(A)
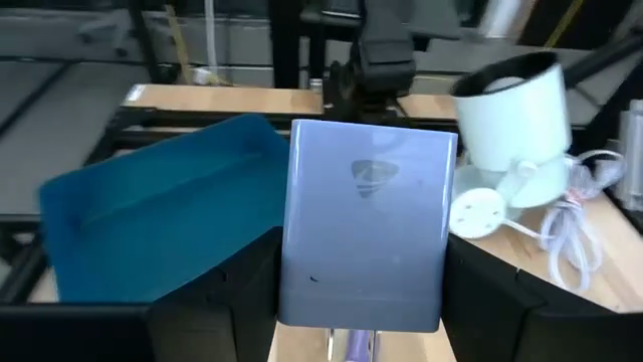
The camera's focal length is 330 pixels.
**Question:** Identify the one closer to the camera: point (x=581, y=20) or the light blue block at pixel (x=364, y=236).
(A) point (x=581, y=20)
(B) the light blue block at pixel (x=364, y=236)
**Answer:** (B)

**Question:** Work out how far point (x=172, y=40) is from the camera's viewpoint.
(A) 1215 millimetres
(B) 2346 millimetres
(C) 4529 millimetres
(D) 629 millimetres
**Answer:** (B)

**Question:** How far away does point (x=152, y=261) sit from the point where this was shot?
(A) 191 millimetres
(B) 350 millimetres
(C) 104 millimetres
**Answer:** (B)

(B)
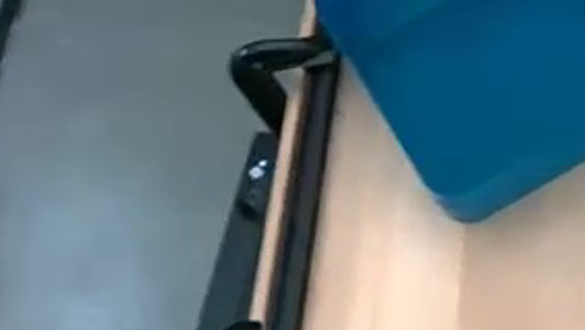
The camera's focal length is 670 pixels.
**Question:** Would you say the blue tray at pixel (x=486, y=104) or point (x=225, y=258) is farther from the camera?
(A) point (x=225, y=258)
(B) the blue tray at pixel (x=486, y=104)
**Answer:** (A)

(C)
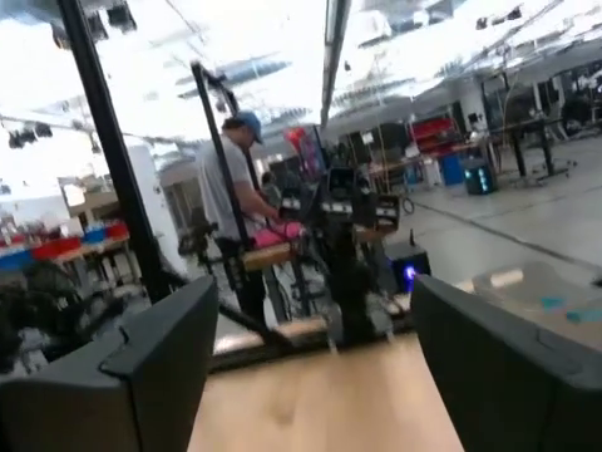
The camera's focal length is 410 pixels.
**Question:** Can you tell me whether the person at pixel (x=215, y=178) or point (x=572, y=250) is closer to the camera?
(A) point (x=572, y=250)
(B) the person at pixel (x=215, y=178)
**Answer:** (B)

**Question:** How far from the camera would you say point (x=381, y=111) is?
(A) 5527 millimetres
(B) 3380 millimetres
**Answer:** (A)

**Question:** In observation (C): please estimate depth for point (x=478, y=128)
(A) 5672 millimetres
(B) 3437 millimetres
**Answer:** (A)

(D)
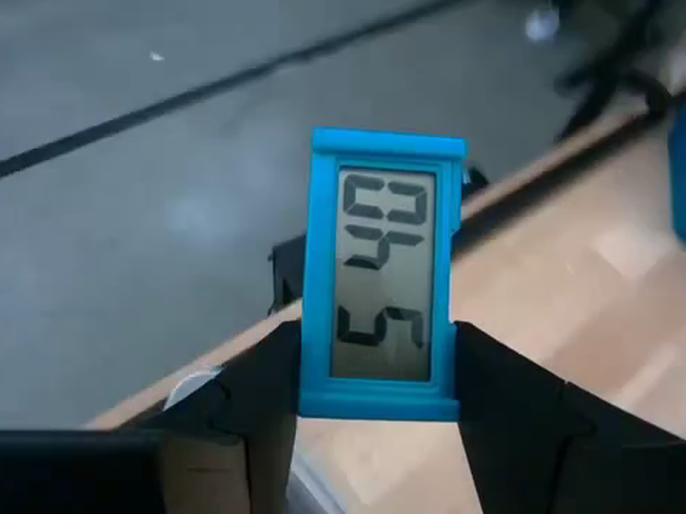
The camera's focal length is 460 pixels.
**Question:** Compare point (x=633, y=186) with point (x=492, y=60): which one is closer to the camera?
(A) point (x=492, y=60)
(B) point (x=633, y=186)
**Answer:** (B)

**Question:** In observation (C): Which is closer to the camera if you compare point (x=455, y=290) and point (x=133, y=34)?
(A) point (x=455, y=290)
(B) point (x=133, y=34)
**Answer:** (A)

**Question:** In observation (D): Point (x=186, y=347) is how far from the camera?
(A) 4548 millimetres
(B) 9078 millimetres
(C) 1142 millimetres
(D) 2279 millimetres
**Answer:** (C)

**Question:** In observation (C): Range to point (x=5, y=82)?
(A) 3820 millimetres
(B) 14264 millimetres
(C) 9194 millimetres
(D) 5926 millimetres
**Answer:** (A)

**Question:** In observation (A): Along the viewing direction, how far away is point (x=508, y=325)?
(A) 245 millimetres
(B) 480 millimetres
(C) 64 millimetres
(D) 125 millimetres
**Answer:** (C)

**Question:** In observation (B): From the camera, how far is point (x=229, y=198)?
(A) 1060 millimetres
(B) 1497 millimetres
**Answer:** (B)

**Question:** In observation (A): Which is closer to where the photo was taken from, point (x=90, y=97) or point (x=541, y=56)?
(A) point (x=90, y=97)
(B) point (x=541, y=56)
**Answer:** (B)

